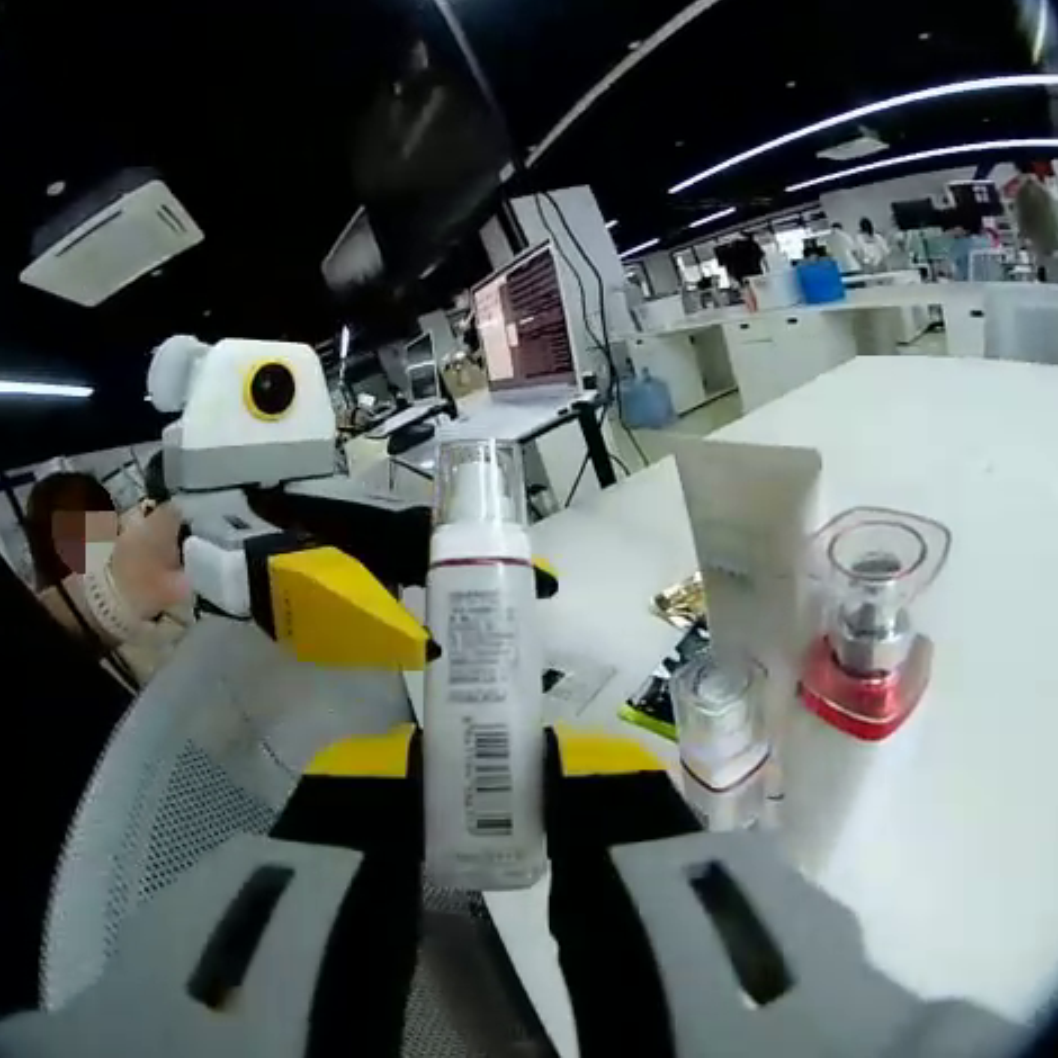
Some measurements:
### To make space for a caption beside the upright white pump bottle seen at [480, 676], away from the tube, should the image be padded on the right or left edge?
left

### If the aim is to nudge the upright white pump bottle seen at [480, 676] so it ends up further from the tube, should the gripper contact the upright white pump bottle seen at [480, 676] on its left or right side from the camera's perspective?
right

